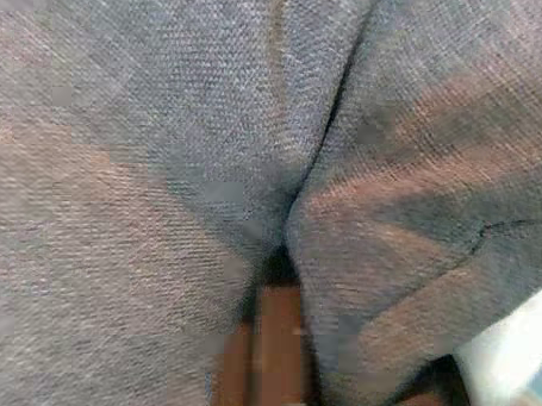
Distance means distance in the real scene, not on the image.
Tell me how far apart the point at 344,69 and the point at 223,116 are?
2.0 centimetres

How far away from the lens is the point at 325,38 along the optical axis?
7.0cm

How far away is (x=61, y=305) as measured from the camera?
2.98 inches

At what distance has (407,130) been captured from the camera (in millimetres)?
67

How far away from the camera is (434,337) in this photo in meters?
0.064

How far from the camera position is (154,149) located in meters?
0.078

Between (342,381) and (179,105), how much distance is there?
4.7cm

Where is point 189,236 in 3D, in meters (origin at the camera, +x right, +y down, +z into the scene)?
(-0.014, 0.006, 0.081)

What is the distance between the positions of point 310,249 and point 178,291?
0.080ft

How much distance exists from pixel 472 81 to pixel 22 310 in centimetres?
7.3

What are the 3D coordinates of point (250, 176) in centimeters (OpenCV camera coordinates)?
(-0.3, -0.4, 7.8)

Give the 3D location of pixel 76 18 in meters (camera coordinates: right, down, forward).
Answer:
(-0.030, -0.028, 0.074)

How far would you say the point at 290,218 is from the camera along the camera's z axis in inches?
3.08

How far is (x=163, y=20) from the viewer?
72 mm

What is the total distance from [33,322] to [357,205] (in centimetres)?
5.2

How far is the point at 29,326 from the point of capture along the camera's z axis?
7.4cm

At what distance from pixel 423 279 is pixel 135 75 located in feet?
0.172

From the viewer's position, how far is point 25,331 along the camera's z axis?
0.074 metres
